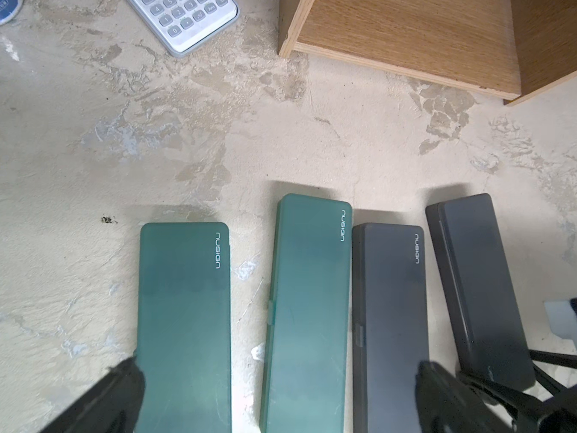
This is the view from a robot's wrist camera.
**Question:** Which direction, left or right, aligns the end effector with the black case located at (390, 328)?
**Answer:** Right, no doubt.

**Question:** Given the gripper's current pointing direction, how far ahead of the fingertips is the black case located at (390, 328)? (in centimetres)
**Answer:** Roughly 12.7 centimetres.

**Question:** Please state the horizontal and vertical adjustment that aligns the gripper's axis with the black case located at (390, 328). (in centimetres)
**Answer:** Move 9.9 centimetres to the right and 11.8 centimetres down.

